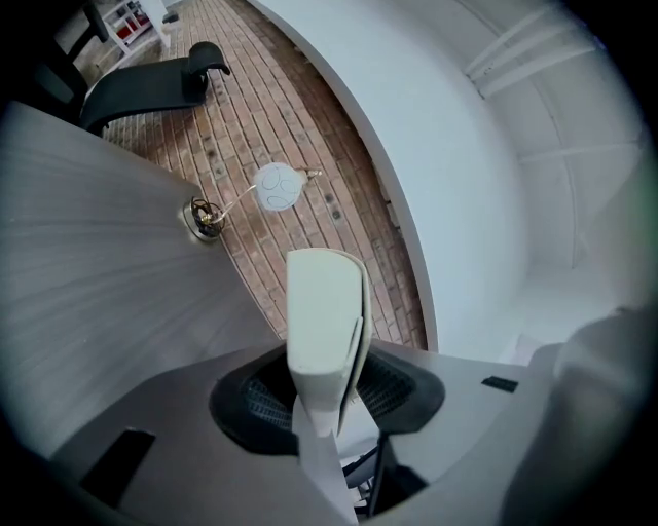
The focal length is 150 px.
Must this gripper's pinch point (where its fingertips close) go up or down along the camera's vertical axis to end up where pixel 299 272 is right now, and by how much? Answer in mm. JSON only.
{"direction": "up", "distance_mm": 48}

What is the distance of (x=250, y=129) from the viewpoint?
1.553 ft

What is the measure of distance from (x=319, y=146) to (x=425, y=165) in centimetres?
42.1

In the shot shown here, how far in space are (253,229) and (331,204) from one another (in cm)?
31.1

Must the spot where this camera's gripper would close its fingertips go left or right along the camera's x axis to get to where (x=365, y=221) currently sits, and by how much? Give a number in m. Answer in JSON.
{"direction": "right", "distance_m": 0.148}

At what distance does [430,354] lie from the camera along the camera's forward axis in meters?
0.067

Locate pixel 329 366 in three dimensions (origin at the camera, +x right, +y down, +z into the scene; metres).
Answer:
(0.001, 0.050, 0.067)

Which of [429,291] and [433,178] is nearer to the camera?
[433,178]

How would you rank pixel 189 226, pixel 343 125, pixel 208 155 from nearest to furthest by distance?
pixel 189 226, pixel 208 155, pixel 343 125

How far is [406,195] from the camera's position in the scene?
478 millimetres

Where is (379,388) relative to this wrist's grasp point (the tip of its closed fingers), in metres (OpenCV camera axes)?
(0.023, 0.021, -0.036)

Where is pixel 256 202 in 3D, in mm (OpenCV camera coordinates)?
(-264, -227, 527)

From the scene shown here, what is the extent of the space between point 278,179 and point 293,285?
0.351 m

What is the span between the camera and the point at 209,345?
252 mm

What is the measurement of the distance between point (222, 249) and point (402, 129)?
2.633ft

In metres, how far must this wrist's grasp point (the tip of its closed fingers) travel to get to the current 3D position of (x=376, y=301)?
0.614

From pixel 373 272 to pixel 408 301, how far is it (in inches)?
10.22

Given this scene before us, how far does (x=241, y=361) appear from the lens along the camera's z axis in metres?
0.066

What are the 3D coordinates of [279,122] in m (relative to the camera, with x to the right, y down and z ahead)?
(-0.197, -0.579, 0.489)

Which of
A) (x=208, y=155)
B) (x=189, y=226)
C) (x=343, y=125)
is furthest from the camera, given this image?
(x=343, y=125)

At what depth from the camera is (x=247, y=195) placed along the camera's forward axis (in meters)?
0.517

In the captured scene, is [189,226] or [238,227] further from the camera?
[238,227]

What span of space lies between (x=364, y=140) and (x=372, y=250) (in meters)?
0.448

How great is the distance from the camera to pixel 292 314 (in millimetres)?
76

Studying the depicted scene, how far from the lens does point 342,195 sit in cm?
57.8

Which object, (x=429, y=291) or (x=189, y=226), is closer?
(x=189, y=226)

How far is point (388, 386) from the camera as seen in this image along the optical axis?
2.67 inches
